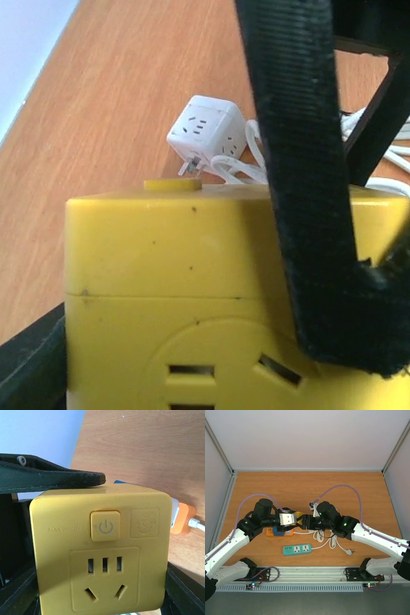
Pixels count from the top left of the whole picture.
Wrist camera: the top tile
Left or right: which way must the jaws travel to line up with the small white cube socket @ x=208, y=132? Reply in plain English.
To center on the small white cube socket @ x=208, y=132, the arm must translate left.

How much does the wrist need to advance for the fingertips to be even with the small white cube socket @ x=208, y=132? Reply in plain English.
The approach-axis offset between the TCP and the small white cube socket @ x=208, y=132 is 26 cm.

